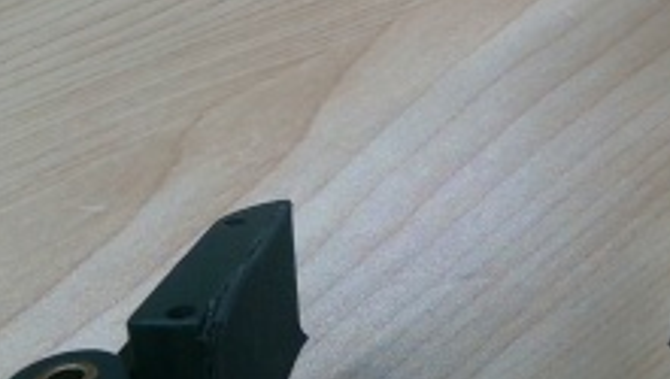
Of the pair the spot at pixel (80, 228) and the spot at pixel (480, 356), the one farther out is the spot at pixel (80, 228).
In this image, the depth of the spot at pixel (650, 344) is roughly 0.11 m.
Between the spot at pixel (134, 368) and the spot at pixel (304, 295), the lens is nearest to the spot at pixel (134, 368).
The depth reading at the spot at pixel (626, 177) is 0.13 m.
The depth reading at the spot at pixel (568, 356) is 0.11 m.
